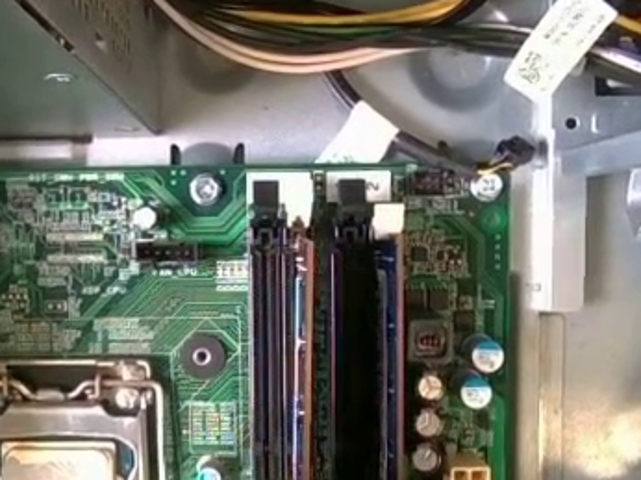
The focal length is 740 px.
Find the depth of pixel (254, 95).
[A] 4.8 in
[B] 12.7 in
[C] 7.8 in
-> C
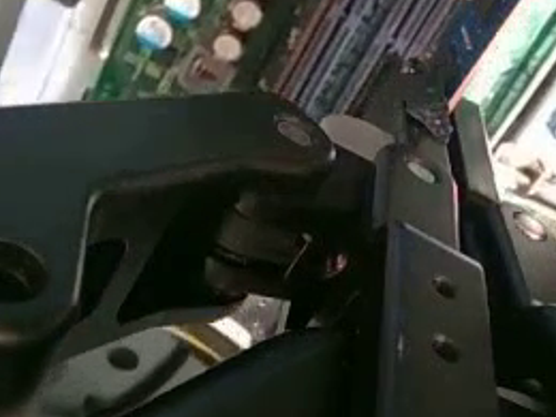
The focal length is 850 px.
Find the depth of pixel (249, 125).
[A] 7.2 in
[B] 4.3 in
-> B
